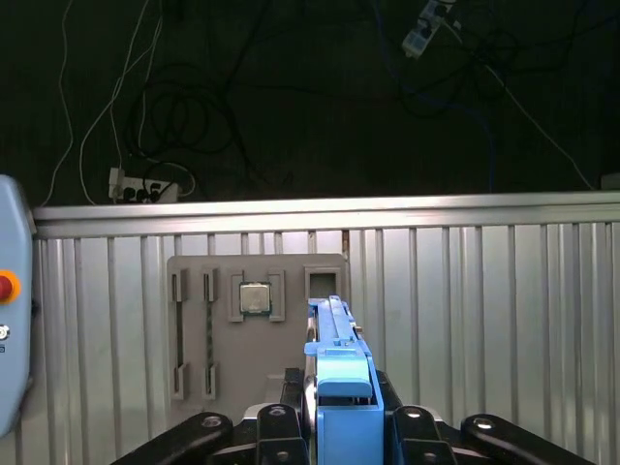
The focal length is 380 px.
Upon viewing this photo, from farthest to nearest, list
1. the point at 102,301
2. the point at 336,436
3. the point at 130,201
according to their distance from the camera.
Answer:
1. the point at 130,201
2. the point at 102,301
3. the point at 336,436

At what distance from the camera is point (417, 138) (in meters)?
1.293

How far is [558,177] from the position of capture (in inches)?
51.53

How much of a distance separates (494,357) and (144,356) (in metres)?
0.416

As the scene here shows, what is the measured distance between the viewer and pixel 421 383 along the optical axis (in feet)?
1.490

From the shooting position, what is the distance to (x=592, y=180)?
51.62 inches

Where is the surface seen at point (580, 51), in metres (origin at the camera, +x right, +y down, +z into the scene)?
(0.927, -0.637, 1.298)

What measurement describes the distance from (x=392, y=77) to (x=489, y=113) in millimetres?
354

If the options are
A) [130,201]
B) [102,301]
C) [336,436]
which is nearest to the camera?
[336,436]

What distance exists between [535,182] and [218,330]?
1271 mm

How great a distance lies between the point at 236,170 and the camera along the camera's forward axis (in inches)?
50.24

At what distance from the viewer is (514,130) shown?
130.1cm

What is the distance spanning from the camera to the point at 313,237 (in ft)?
1.486

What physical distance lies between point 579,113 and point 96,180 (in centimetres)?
165.9

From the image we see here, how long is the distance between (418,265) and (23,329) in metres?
0.449

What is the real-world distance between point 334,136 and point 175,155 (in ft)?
1.751

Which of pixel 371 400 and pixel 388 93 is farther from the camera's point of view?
pixel 388 93

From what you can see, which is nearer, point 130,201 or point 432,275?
point 432,275

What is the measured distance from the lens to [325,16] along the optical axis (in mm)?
1270

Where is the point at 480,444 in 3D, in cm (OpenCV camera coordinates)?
(4.5, 5.5, 10.1)

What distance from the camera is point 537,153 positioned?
1305 millimetres

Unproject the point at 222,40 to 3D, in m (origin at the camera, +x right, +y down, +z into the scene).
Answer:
(-0.293, -0.659, 1.269)

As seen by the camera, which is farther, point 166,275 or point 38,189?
point 38,189
